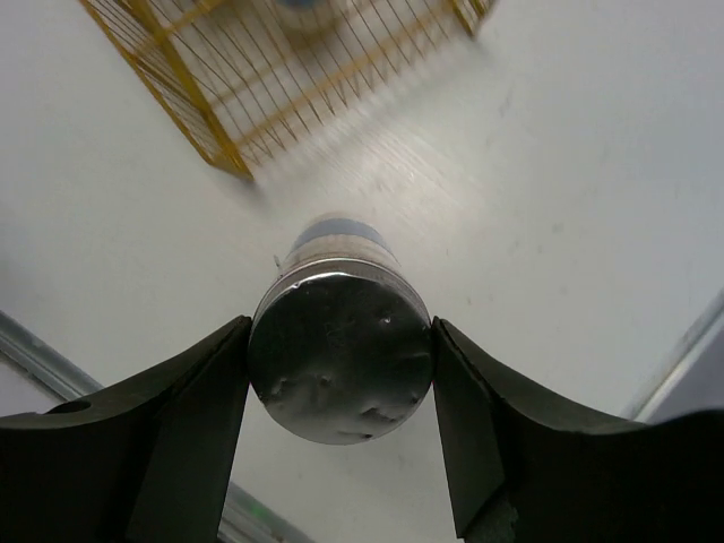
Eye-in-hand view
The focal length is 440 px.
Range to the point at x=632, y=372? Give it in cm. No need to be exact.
It's roughly 44cm from the lens.
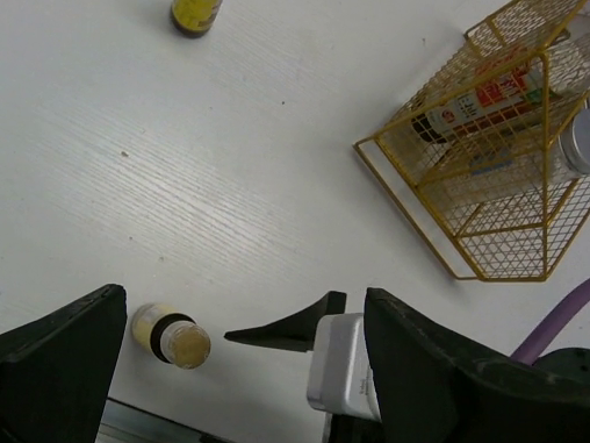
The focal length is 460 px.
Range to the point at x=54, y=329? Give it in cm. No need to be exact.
It's roughly 10cm from the lens.
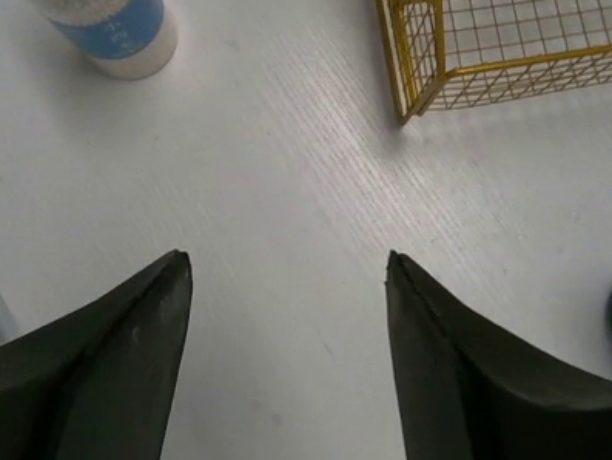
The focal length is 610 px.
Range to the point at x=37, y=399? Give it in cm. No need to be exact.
It's roughly 7cm from the lens.
